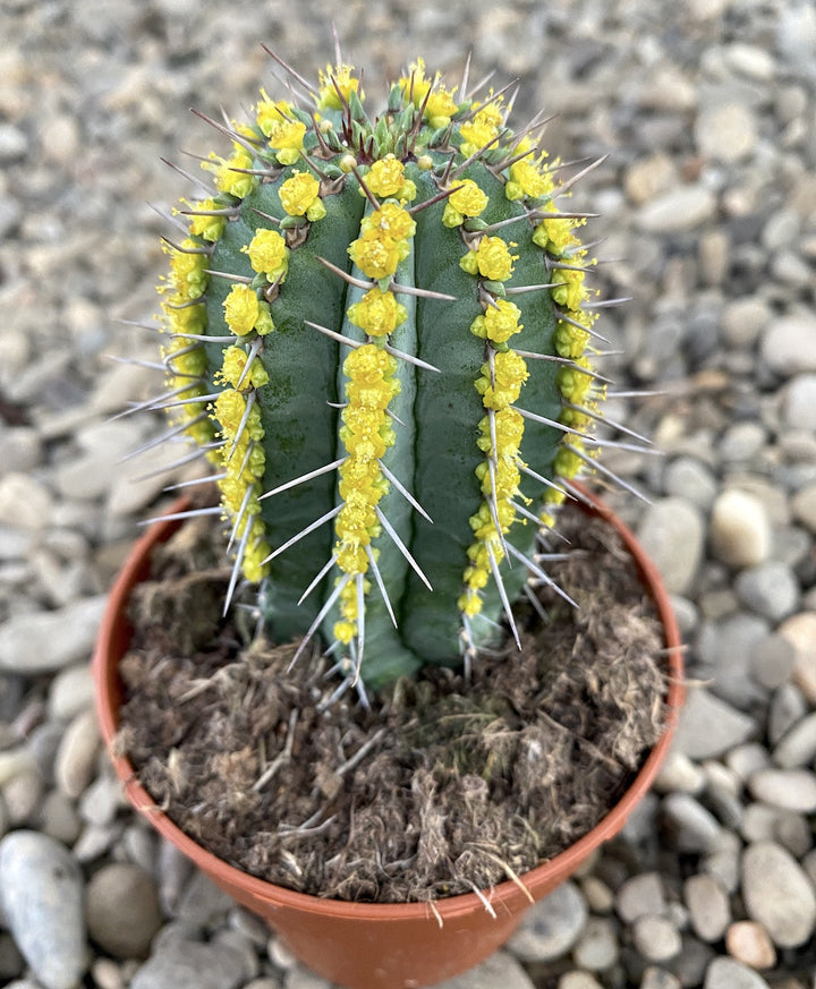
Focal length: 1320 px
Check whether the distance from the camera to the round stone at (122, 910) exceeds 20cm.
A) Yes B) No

A

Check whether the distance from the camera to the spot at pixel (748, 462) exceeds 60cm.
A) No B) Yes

A

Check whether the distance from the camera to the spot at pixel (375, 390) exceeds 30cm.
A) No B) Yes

A

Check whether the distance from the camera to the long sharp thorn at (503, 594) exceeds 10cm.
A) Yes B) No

A

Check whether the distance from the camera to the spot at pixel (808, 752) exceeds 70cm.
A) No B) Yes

A

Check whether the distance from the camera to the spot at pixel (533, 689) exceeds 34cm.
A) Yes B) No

B

